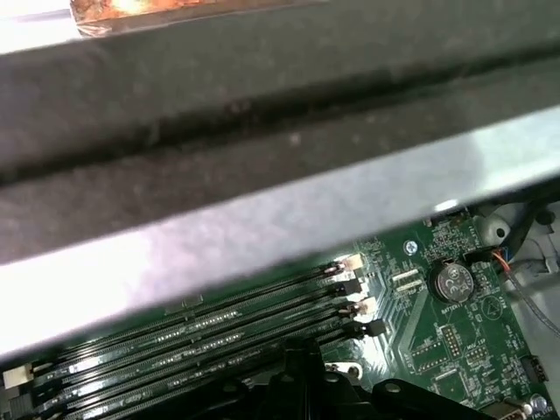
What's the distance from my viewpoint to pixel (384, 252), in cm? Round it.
18 cm from the camera.
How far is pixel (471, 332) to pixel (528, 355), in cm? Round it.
I get 3 cm.
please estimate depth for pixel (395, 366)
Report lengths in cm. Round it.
The depth is 17 cm.
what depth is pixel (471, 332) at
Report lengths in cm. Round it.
Looks like 18 cm.
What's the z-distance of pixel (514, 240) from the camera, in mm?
Roughly 209 mm from the viewpoint.
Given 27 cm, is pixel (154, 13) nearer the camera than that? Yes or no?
Yes.
